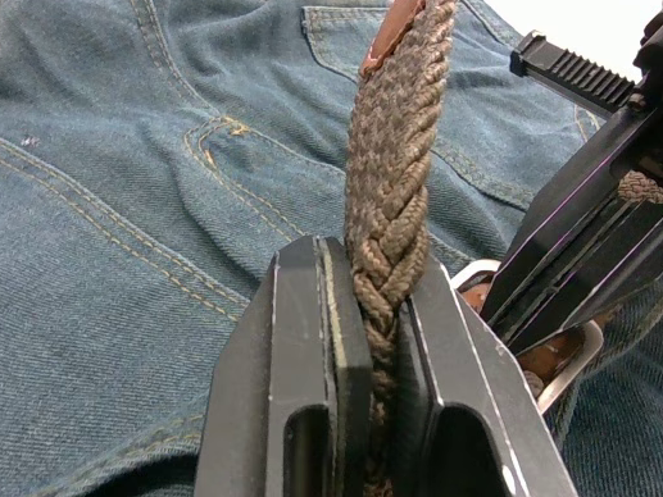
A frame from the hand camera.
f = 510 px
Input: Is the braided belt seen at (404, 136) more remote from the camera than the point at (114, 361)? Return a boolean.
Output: False
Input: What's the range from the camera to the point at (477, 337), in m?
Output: Approximately 0.065 meters.
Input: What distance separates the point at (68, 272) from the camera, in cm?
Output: Approximately 16.7 centimeters.
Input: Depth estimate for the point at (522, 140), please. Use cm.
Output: Approximately 27.8 centimeters.
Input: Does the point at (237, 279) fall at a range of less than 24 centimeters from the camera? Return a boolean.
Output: True
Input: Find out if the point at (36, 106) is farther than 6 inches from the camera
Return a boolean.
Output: True
